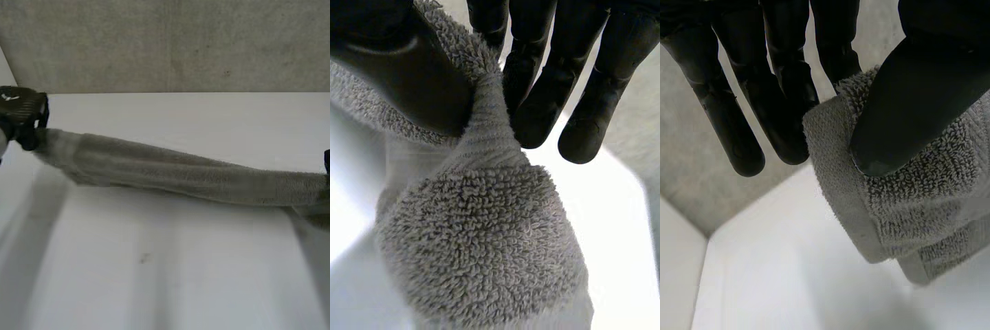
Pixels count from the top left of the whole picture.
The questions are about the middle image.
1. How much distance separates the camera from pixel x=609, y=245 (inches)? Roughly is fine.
Pixel x=609, y=245 sits about 17 in away.
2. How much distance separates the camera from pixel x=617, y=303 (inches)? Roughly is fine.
Pixel x=617, y=303 sits about 14 in away.
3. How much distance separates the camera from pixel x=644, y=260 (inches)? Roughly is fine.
Pixel x=644, y=260 sits about 18 in away.
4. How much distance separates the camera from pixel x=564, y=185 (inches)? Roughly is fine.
Pixel x=564, y=185 sits about 18 in away.
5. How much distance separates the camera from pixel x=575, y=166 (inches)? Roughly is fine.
Pixel x=575, y=166 sits about 21 in away.
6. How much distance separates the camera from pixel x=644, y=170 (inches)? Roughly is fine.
Pixel x=644, y=170 sits about 28 in away.
